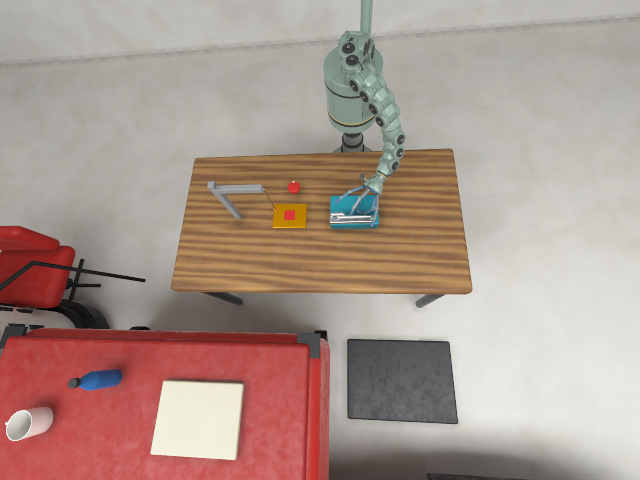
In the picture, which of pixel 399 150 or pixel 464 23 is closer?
pixel 399 150

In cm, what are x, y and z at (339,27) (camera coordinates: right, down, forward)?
(19.5, -212.0, 302.3)

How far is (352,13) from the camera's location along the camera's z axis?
9.489ft

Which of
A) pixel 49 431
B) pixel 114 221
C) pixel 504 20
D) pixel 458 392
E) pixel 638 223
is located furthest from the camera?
pixel 504 20

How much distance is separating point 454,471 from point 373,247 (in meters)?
1.522

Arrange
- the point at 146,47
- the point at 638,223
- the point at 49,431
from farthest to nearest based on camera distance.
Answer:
the point at 146,47, the point at 638,223, the point at 49,431

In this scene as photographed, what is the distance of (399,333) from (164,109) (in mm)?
3050

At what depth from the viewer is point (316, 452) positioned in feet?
3.952

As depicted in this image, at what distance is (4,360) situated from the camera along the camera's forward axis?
1.361 m

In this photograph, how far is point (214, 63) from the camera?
10.507 ft

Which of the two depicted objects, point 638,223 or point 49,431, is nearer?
point 49,431

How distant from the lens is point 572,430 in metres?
1.862

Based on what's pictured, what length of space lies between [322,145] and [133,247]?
185.8 cm

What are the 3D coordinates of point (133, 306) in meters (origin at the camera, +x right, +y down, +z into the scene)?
(-1.480, 0.528, 2.405)

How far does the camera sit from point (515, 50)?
286.6 centimetres

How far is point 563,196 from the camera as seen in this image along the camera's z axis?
2.353 m

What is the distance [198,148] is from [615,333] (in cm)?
354.4

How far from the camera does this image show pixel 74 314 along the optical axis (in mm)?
2229

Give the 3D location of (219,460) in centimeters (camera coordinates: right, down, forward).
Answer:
(-38.1, 83.6, 114.9)

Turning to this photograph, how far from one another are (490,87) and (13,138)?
4748 mm

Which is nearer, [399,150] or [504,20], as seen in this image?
[399,150]

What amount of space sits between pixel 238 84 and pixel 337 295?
2.350m

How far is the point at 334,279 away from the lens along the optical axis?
4.875ft
